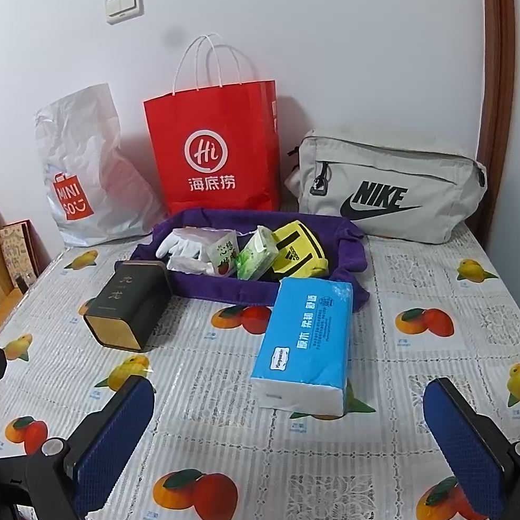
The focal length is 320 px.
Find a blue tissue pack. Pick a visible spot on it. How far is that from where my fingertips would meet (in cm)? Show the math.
Where the fingertips would meet: pixel (291, 375), depth ~ 12.9 cm
Blue tissue pack: pixel (309, 339), depth ~ 31.8 cm
Forward = object depth - fingertip depth = 31.8 - 12.9 = 18.9 cm
Right of the fingertips ~ 1.9 cm
Down from the fingertips ~ 1.6 cm
Total distance = sqrt(forward**2 + right**2 + down**2) = sqrt(18.9**2 + 1.9**2 + 1.6**2) = 19.1 cm
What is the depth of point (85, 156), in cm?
46.8
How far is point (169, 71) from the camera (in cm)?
54.3
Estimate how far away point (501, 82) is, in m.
0.478
